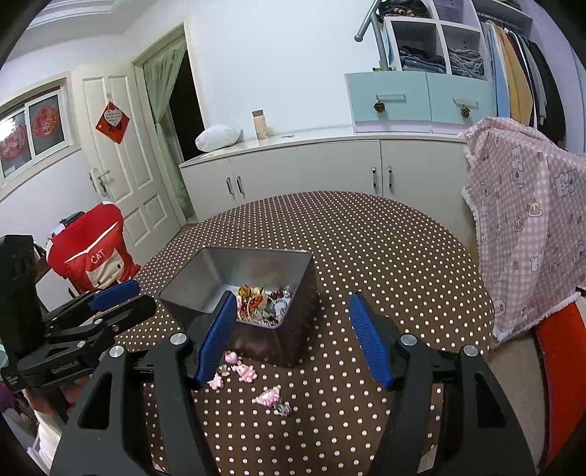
(1) Can you measure the panelled door at (117, 154) to the spot at pixel (248, 135)? Answer in a sentence.
Solution: The segment joining the panelled door at (117, 154) and the spot at pixel (248, 135) has a length of 116.4 cm.
(2) What's the depth to the panelled door at (117, 154)? Answer in a sentence.
Solution: Judging by eye, the panelled door at (117, 154) is 137.6 cm from the camera.
(3) Is the spot at pixel (319, 84) less than 200 cm out from the lens?
Solution: yes
(4) When you look at this photo, can you tell me which of the two, the spot at pixel (233, 373) or the spot at pixel (248, 135), is positioned farther away from the camera that took it? Answer in a sentence.
Solution: Of the spot at pixel (233, 373) and the spot at pixel (248, 135), the one farther from the camera is the spot at pixel (248, 135).
(5) What's the camera depth reading for the spot at pixel (153, 330)? Answer in a sentence.
Solution: From the lens, the spot at pixel (153, 330) is about 23.7 cm away.
(6) Please tell me the depth of the spot at pixel (217, 72) as seen from the camera. Answer in a sentence.
Solution: The estimated depth of the spot at pixel (217, 72) from the camera is 123.9 cm.
